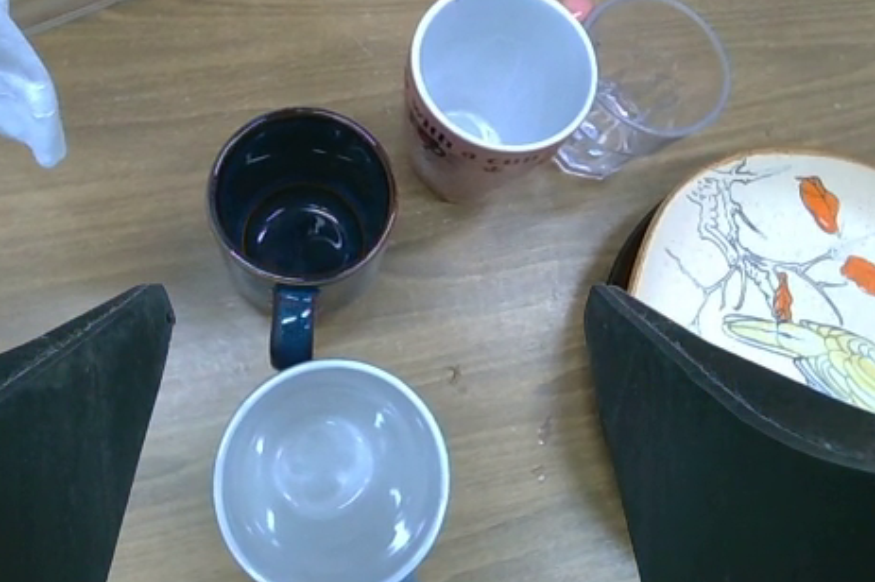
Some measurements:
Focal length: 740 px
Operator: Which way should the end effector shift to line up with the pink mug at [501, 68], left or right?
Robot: right
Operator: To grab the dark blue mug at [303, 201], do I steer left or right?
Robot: Left for the dark blue mug at [303, 201].
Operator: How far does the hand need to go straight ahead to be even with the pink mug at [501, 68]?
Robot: Something like 0.165 m.
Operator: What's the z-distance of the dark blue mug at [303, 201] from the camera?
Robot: I'd say 0.311 m.
